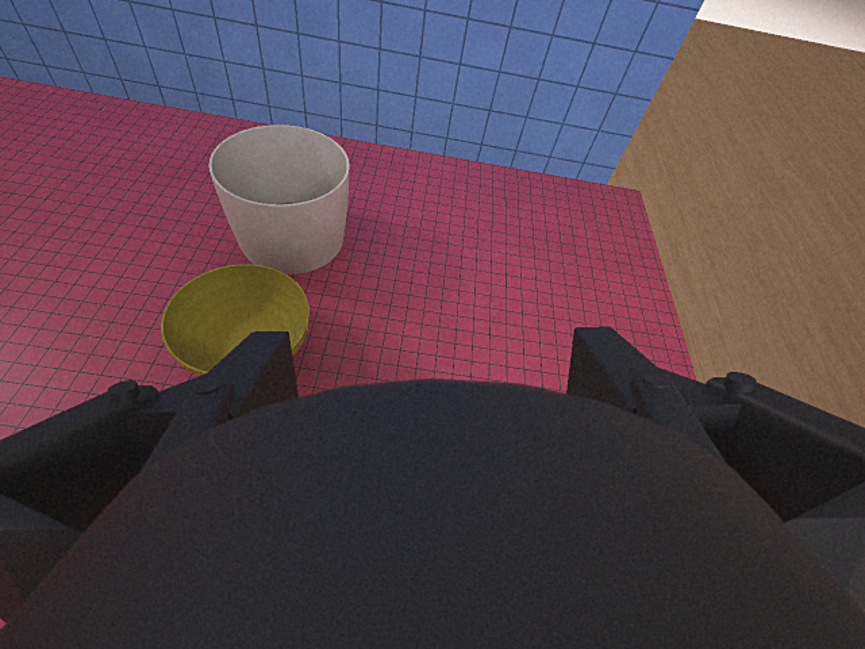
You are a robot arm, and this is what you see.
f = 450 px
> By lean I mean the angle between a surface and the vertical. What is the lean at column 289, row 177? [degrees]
6
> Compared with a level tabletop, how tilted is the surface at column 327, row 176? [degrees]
85
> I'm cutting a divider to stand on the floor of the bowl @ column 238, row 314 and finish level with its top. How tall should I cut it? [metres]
0.03
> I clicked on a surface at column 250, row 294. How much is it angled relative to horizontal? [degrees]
44
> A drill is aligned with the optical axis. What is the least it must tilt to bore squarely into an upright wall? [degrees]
53
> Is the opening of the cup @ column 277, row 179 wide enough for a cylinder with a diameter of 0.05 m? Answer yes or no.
yes
